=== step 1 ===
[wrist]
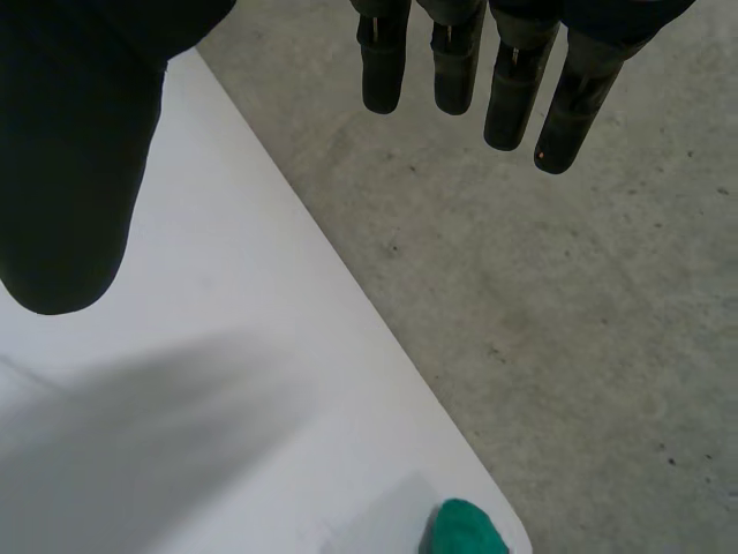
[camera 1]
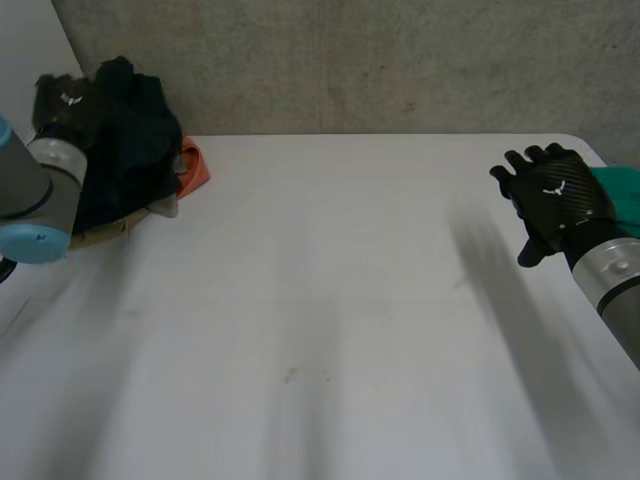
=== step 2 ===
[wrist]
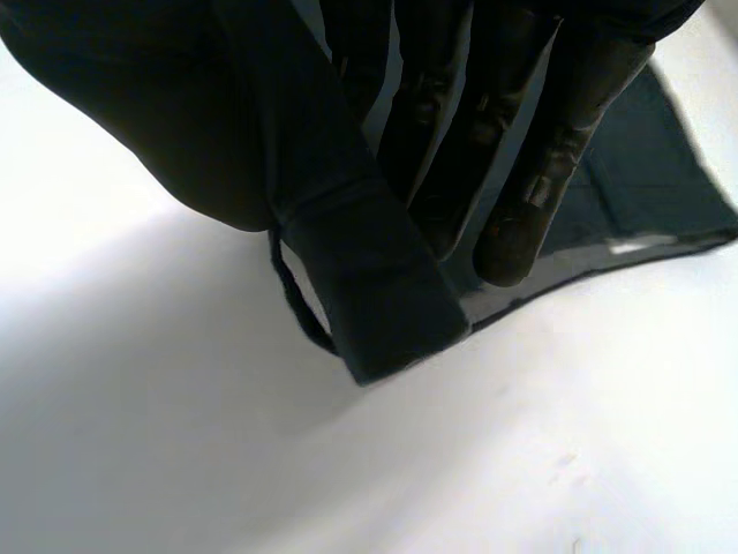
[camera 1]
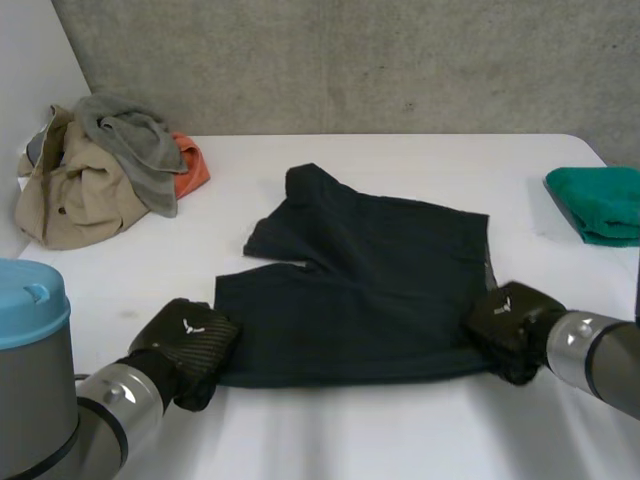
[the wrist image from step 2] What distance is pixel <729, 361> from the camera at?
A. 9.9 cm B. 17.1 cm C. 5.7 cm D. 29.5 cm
D
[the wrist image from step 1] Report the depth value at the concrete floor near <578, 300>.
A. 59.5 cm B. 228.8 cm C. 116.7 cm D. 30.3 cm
A
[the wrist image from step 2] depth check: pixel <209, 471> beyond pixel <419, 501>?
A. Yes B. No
B
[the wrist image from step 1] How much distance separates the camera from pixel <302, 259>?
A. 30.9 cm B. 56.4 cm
B
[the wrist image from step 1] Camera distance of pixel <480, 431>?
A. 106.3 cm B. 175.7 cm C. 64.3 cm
C
